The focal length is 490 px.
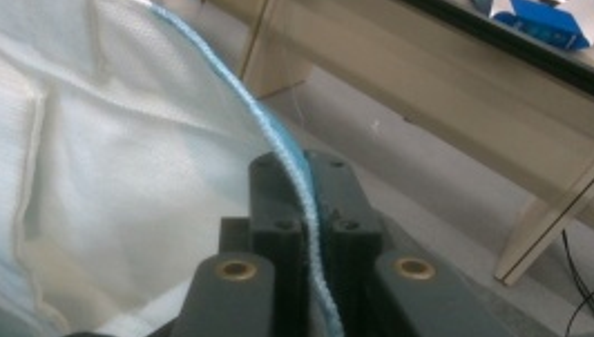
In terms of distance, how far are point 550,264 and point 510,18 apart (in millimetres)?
929

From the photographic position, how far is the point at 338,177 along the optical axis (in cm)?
9.6

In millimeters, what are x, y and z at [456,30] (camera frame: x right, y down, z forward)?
(470, -413, 1483)

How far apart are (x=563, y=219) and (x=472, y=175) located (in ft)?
2.27

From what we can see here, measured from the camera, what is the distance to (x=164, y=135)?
137mm

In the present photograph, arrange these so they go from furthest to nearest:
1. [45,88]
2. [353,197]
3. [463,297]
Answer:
[45,88]
[353,197]
[463,297]

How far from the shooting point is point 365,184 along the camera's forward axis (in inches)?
74.19

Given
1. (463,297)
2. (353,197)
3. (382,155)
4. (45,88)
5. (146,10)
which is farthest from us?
(382,155)

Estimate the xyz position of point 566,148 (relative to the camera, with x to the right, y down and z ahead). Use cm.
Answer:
(76.4, -5.9, 146.2)

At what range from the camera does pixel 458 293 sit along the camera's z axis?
0.07 meters

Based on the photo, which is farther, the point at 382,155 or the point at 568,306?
the point at 382,155

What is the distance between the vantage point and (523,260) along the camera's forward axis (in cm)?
166.0

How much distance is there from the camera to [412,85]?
162.9 cm

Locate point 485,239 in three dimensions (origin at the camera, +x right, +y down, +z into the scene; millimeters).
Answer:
(690, 263, 1871)

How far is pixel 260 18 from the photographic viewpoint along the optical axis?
70.95 inches

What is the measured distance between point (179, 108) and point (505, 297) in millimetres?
1699

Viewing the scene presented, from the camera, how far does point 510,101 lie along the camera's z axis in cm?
148.6

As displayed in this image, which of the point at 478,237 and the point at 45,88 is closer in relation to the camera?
the point at 45,88

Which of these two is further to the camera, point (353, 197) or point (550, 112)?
point (550, 112)

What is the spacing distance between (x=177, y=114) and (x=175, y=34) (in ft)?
0.08

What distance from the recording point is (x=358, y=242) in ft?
0.25

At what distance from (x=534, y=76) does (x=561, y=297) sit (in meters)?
0.75
